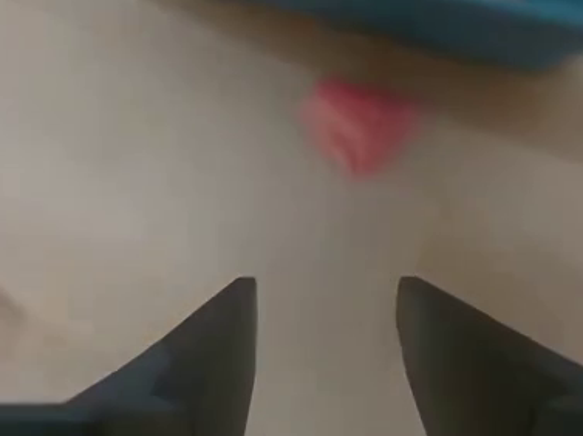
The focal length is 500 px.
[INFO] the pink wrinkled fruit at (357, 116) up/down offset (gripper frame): 2.9 centimetres up
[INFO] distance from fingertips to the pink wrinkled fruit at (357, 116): 6.1 centimetres
